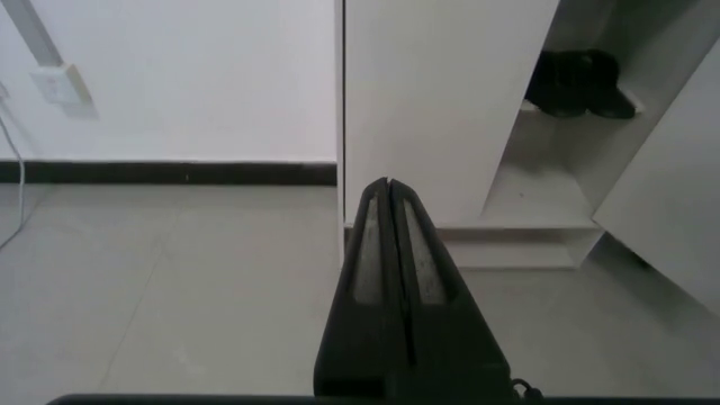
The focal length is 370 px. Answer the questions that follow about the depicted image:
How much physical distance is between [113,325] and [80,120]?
1.399 feet

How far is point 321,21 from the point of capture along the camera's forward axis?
0.634 metres

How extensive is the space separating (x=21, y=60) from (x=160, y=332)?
558 mm

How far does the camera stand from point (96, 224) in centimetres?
78.1

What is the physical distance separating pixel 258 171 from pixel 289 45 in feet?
0.953

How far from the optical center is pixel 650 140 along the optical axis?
51.6 cm

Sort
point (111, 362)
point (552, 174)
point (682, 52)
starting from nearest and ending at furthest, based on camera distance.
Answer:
point (682, 52)
point (111, 362)
point (552, 174)

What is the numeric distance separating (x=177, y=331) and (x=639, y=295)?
2.788ft

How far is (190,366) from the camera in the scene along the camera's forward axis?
1.931ft

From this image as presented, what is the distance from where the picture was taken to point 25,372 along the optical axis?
1.907 ft

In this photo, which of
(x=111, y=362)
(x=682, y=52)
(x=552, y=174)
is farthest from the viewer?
(x=552, y=174)

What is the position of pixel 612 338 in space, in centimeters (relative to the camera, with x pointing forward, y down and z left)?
(64.4, 23.1, -44.7)

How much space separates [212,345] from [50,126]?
58.1 cm

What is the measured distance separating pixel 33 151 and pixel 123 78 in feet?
1.019

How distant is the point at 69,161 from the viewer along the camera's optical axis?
811 millimetres

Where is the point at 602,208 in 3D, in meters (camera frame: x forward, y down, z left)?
(0.615, 0.002, -0.409)

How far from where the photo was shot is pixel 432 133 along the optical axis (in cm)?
49.1

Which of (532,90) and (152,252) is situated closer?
(532,90)

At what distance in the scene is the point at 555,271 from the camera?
73.2 cm

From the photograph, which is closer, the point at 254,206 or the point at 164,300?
the point at 164,300

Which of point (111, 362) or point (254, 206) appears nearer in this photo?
point (111, 362)

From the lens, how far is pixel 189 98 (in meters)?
0.722

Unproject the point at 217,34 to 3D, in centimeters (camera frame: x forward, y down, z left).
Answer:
(64.2, -30.3, 24.7)
